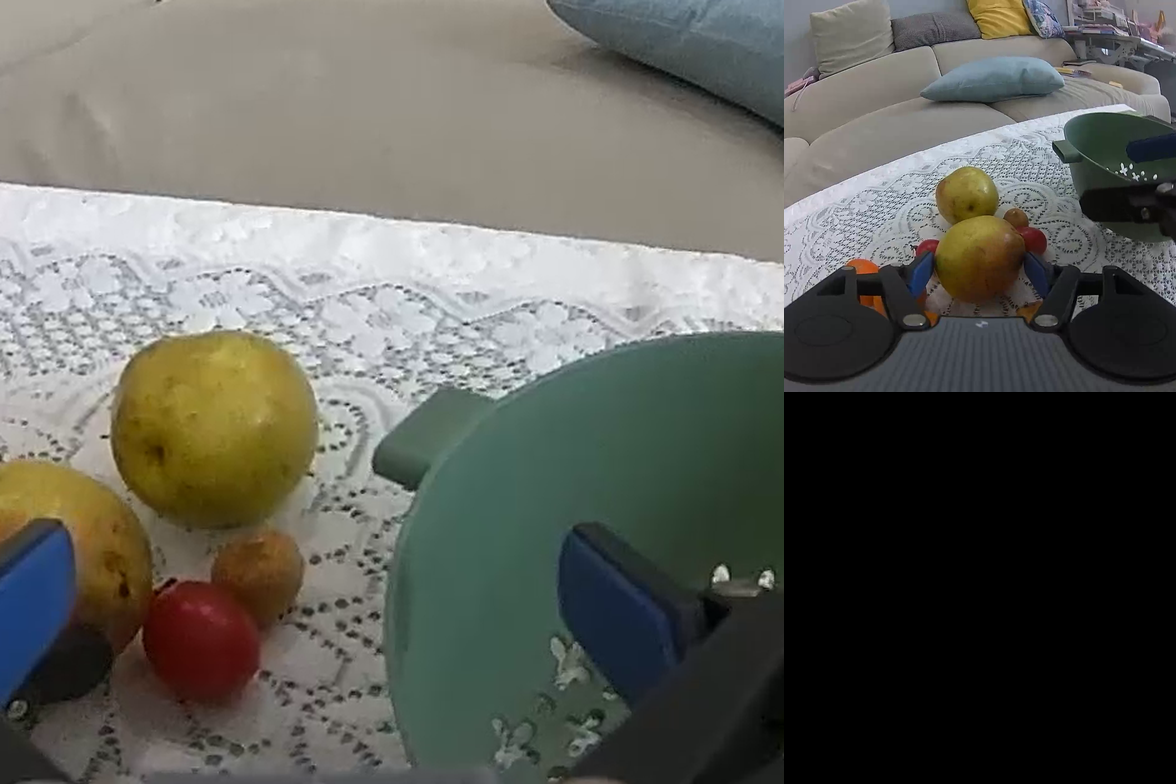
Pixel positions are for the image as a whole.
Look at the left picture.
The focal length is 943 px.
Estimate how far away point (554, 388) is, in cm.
22.4
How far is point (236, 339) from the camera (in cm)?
29.1
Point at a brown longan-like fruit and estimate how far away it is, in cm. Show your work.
Pixel: (257, 573)
Edge pixels: (232, 540), (295, 600)
Apparent size = √((295 - 232)² + (600 - 540)²) = 87 px
Physical size ≈ 2.5 cm
Distance = focal length × physical size / apparent size = 943 × 2.5 / 87 = 27.1 cm
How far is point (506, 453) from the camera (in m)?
0.215
